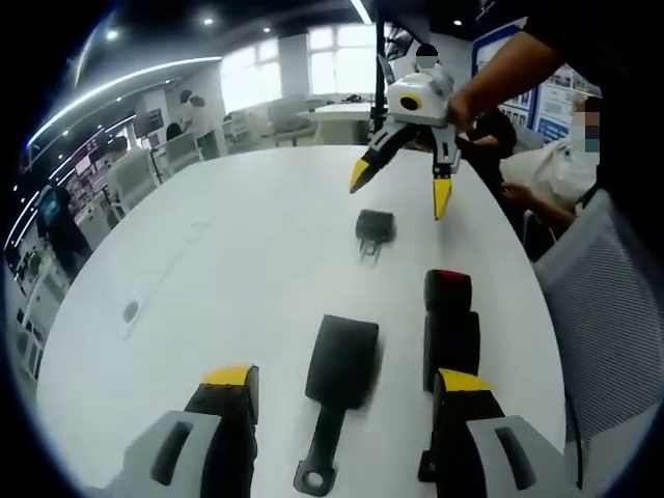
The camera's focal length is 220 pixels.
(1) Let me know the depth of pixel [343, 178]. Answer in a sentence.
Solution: The depth of pixel [343, 178] is 46.1cm.
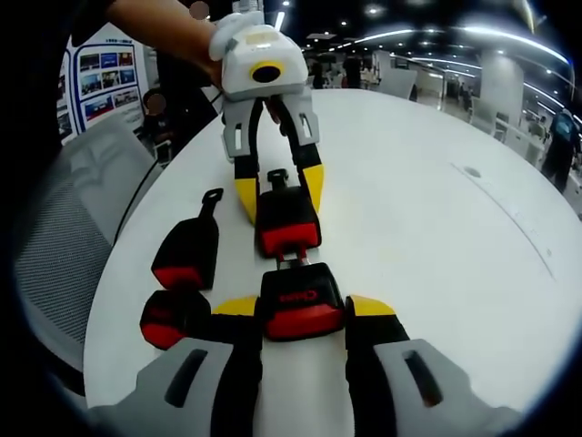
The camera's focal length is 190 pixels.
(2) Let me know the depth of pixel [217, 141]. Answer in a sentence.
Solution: The depth of pixel [217, 141] is 47.2cm.
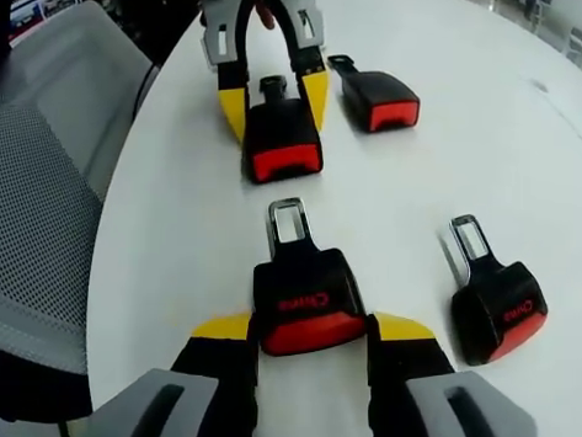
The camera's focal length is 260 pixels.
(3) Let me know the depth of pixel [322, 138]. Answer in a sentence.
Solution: The depth of pixel [322, 138] is 20.8cm.
